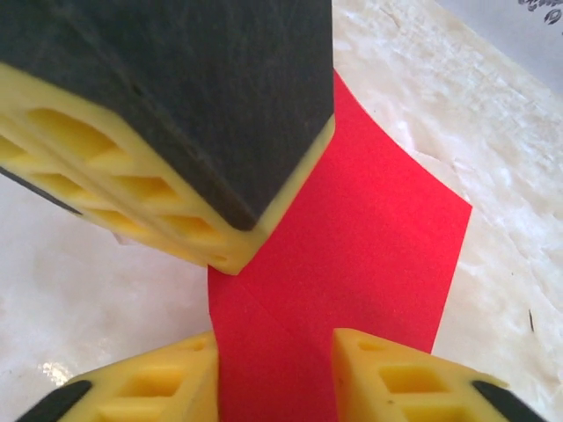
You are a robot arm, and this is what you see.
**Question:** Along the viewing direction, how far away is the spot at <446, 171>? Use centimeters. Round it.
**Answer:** 23 cm

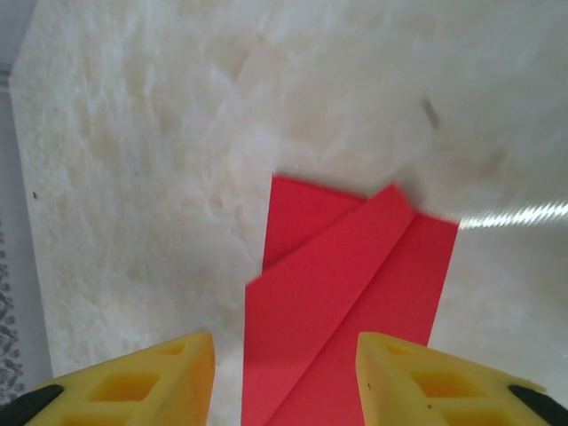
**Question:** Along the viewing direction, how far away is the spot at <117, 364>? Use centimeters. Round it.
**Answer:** 7 cm

